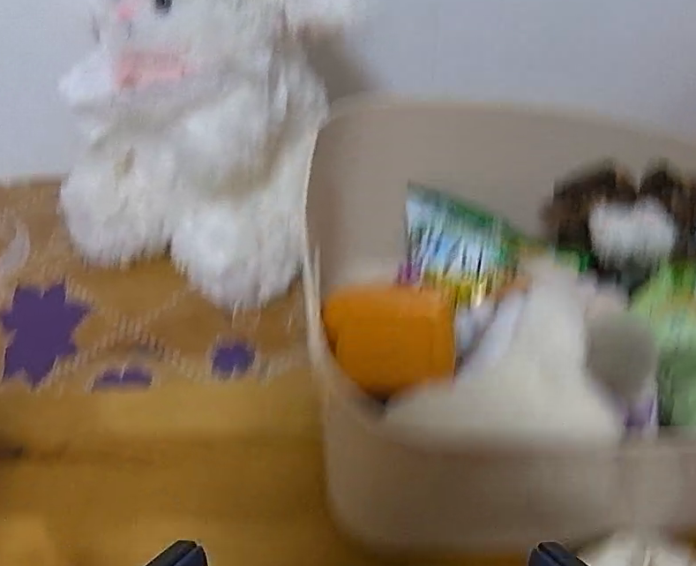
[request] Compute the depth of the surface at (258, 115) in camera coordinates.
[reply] It's 33.1 cm away.
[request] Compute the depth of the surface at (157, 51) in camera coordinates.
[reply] It's 31.8 cm away.
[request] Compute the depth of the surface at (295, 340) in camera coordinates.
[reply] It's 37.4 cm away.
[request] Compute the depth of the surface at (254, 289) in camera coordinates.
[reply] It's 37.5 cm away.
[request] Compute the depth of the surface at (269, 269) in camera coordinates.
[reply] It's 37.1 cm away.
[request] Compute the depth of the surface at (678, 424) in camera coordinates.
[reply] It's 30.2 cm away.
